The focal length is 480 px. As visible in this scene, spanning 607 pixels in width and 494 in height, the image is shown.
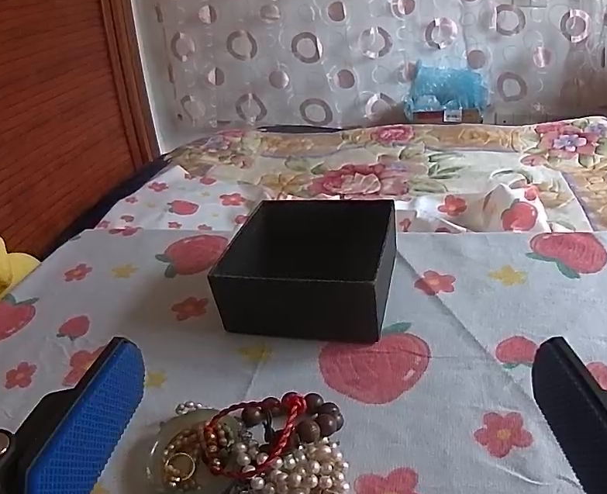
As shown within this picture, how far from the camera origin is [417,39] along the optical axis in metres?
1.98

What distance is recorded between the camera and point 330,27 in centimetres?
201.8

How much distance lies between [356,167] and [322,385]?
109.4 centimetres

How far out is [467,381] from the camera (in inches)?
11.85

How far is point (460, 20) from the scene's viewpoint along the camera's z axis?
1892 mm

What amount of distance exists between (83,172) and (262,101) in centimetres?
124.7

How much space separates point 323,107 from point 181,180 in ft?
3.73

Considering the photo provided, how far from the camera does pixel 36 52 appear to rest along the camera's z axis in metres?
1.00

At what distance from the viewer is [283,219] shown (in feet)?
1.49

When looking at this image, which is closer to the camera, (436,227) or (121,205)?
(436,227)

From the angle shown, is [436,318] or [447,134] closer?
[436,318]

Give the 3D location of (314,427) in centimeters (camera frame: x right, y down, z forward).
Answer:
(0.5, 10.1, 25.3)

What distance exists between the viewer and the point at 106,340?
0.39 metres

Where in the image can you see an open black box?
(307, 267)

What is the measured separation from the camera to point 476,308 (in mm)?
364

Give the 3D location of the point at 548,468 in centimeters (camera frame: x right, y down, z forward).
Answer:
(13.8, 13.2, 22.9)

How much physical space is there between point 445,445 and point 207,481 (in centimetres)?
14.4

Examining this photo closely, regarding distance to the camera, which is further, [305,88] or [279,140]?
[305,88]
